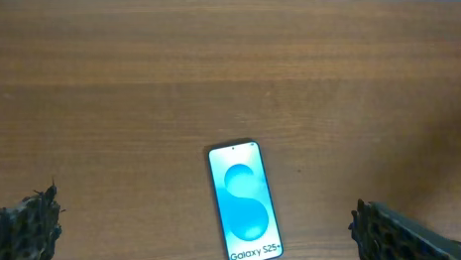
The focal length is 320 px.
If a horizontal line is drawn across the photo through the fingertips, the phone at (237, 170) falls above it.
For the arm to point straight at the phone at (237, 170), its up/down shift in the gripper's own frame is 21.5 cm down.
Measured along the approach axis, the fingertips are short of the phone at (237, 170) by 29.6 cm.
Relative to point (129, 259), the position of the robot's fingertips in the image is higher.
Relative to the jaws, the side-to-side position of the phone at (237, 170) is 3.5 cm right.
